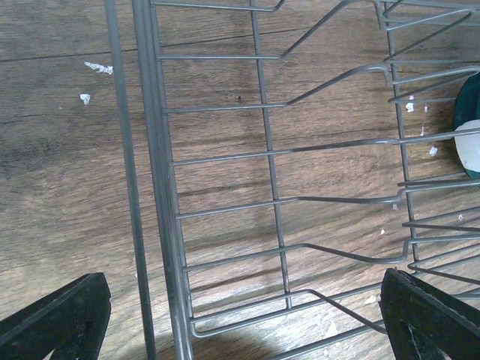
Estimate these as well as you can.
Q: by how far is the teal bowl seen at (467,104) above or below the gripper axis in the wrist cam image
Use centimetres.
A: 3.2 cm up
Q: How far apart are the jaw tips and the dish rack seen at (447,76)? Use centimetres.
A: 27.4 cm
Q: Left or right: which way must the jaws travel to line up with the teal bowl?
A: right
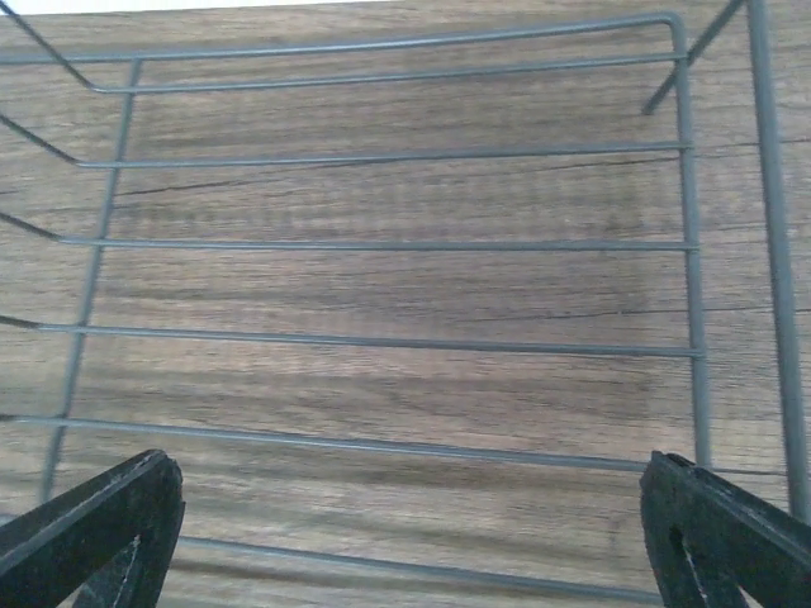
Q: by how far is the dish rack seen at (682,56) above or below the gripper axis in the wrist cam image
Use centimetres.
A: 7.7 cm up
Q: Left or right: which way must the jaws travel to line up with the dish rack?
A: right
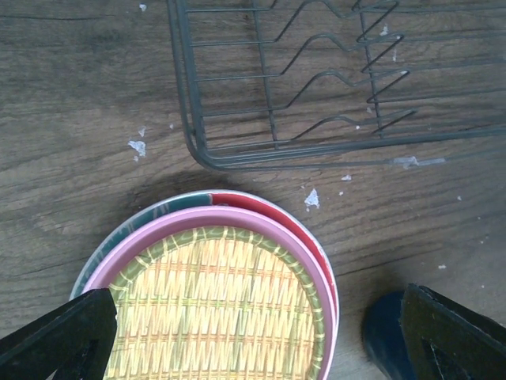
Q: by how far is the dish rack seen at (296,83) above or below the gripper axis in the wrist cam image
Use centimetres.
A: 4.2 cm up
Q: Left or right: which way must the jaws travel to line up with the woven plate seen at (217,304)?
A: left
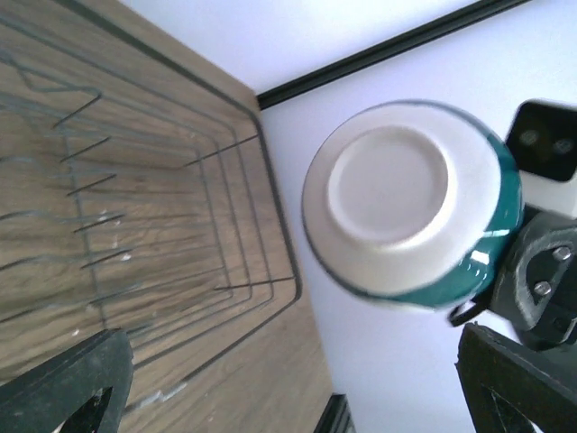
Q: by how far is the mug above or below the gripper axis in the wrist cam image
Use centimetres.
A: 1.6 cm up
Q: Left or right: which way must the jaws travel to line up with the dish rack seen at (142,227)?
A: left
